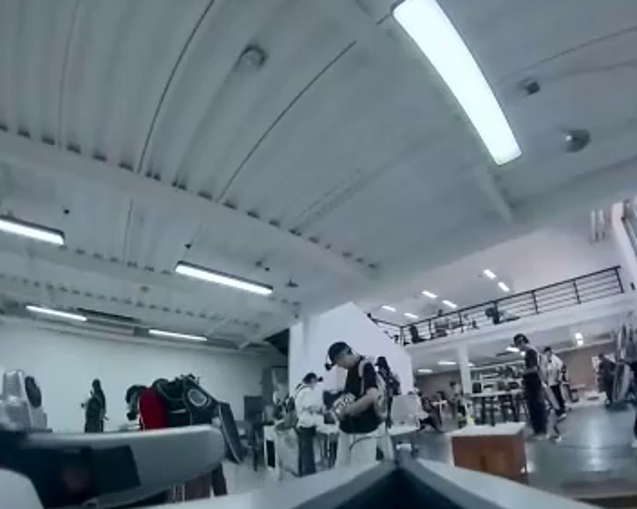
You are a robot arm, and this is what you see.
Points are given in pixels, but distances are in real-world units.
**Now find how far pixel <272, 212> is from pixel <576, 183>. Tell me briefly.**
9.4ft or so.

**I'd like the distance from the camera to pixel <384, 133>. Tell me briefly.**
Depth: 6.3ft.

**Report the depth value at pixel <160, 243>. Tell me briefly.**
Roughly 10.4ft.

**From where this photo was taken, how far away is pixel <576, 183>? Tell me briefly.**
Estimated at 6.1ft.

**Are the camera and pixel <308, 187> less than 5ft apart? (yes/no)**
no

